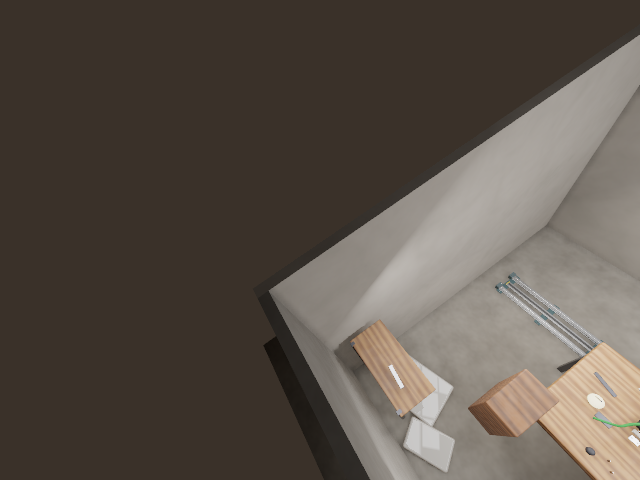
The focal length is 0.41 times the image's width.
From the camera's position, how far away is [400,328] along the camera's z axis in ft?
9.77

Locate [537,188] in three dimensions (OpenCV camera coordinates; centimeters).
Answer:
(184.0, -43.6, 234.2)

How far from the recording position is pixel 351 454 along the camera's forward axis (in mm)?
866

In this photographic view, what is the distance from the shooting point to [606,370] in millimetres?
1962

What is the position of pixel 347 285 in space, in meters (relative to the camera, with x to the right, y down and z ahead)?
(0.165, 0.272, 1.658)

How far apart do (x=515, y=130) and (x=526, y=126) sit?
0.329 ft

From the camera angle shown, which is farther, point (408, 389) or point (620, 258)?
point (620, 258)

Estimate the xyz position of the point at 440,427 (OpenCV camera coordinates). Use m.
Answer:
(1.150, 1.789, 2.642)

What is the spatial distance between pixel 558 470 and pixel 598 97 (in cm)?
287.9

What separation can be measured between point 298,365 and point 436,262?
1573mm

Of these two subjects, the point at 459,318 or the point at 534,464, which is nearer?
the point at 534,464

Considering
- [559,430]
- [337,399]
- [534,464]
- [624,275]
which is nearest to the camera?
[337,399]

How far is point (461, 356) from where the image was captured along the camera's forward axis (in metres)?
2.91

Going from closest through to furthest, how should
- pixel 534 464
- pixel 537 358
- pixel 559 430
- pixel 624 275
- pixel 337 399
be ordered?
pixel 337 399, pixel 559 430, pixel 534 464, pixel 537 358, pixel 624 275

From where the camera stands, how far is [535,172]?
207.5cm

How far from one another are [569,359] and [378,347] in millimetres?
2056

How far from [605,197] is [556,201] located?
1.198 ft

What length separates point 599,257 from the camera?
3079mm

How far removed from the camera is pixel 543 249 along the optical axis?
328.5 centimetres

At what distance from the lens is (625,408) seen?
6.017 ft

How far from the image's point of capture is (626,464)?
1.70 meters

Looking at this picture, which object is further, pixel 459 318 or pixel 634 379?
pixel 459 318

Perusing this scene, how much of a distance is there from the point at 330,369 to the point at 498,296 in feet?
8.32
